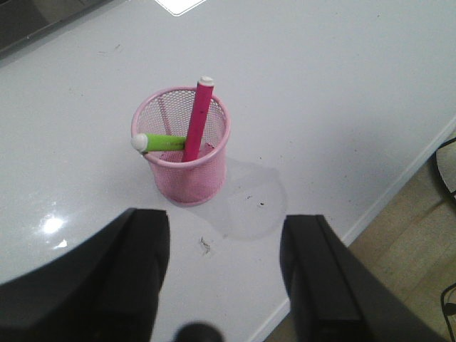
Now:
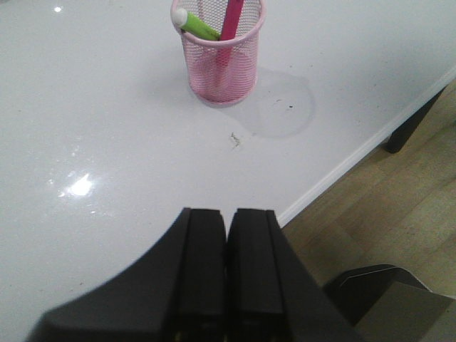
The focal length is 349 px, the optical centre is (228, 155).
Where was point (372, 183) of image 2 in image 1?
hidden
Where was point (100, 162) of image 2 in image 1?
hidden
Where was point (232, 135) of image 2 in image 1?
[202, 240]
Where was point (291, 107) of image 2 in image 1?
[262, 204]
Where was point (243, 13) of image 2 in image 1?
[208, 116]
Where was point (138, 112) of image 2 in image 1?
[100, 216]
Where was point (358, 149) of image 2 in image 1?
hidden
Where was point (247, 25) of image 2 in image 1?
[213, 127]
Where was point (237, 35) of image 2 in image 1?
[203, 134]
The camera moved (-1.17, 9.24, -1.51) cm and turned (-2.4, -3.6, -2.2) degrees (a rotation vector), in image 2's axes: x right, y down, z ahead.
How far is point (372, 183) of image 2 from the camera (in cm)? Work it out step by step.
Match in image 1: hidden, so can't triangulate
Depth ≈ 111.5 cm
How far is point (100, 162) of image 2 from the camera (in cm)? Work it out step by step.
Match in image 1: hidden, so can't triangulate
Depth ≈ 37.0 cm
